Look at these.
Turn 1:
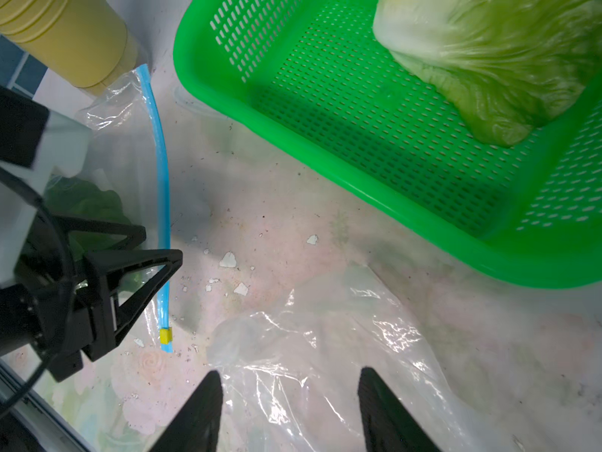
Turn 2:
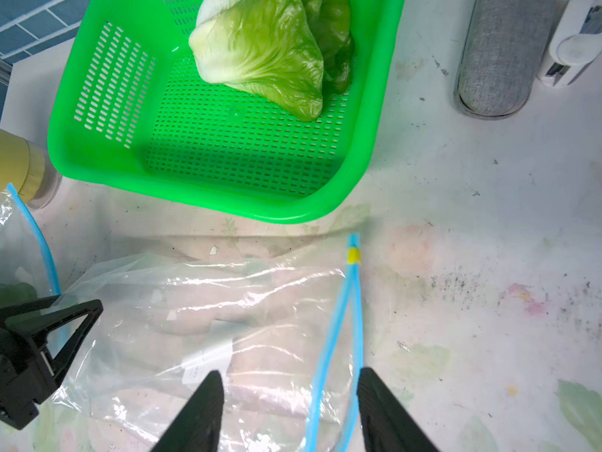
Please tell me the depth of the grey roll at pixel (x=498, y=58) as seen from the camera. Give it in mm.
around 231 millimeters

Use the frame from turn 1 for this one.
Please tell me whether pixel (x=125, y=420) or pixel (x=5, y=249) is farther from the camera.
pixel (x=125, y=420)

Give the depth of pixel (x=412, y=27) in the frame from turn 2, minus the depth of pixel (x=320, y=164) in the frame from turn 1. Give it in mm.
110 millimeters

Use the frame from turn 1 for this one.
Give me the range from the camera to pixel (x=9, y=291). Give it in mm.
around 113 millimeters

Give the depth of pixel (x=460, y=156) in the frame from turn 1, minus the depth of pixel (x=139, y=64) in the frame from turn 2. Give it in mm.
-88 millimeters

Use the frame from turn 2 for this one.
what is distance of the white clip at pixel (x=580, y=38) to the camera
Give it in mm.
around 224 millimeters

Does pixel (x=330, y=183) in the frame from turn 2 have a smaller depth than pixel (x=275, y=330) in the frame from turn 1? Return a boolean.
true

